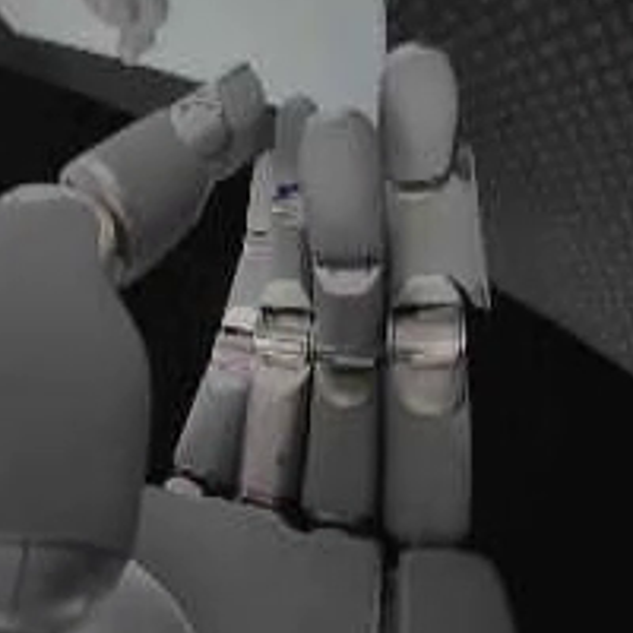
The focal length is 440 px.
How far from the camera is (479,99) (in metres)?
0.177

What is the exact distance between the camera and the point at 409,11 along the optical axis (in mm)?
154

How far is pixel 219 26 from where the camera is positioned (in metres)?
0.203

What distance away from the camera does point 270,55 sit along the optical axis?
20.8 centimetres

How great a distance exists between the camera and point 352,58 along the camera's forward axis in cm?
18.5

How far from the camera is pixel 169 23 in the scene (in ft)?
0.715

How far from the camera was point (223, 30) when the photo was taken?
204 millimetres

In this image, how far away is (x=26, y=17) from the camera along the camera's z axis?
297 millimetres
